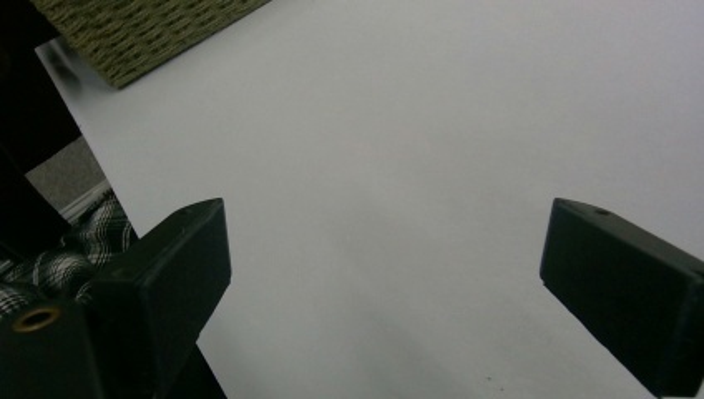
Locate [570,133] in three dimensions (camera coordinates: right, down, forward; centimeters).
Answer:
(14.8, -4.4, 24.3)

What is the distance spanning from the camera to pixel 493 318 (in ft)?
0.624

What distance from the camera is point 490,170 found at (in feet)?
0.783

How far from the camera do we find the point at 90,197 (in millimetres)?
1159

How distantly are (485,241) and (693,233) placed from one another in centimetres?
10.8

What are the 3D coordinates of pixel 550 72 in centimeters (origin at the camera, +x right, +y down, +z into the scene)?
(15.3, -9.7, 27.6)

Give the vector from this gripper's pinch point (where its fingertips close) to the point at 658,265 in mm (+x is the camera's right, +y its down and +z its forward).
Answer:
(47, 5, -47)

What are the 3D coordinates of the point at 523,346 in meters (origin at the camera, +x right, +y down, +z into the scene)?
(0.087, 0.074, 0.181)

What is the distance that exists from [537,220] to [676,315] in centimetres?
16.2

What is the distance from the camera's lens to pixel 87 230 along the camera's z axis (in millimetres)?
365

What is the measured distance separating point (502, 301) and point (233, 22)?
1.256 ft

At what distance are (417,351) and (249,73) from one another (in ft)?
0.926

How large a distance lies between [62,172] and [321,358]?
1.474 meters

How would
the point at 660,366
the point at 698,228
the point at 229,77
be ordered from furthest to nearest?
the point at 229,77 > the point at 698,228 > the point at 660,366

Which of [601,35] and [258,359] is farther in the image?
[601,35]

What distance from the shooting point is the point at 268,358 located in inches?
7.90

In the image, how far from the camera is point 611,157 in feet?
0.748

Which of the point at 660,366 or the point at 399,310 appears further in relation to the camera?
the point at 399,310

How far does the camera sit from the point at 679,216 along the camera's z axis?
20.1cm

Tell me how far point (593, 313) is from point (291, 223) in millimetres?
190

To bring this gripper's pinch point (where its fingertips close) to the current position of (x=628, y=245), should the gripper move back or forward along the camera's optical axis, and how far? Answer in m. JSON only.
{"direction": "back", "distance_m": 0.042}

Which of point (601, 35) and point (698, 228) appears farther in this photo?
point (601, 35)

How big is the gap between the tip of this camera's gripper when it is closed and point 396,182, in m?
0.138

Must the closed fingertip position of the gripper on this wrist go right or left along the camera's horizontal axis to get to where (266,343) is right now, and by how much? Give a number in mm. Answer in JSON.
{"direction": "left", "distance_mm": 57}

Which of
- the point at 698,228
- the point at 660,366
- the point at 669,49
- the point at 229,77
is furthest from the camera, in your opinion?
the point at 229,77

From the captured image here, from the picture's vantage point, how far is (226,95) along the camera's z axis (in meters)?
0.330

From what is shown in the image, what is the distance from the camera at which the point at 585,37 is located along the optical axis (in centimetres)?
28.9
